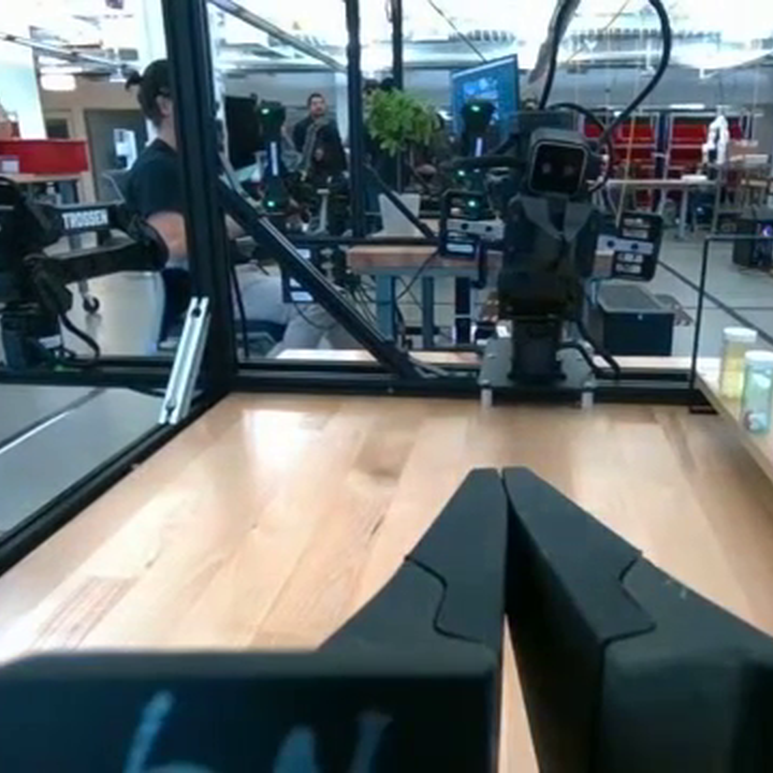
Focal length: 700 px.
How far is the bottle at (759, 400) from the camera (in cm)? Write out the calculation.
Physical span ~ 6.4 cm
Edge pixels: (756, 433), (764, 354)
Span in the image = sqrt((764 - 756)**2 + (433 - 354)**2) = 79 px
Distance = focal length * physical span / span in the image = 700 * 6.4 / 79 = 56.7 cm
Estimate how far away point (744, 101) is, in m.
4.619
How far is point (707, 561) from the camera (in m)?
0.456
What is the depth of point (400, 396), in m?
0.786
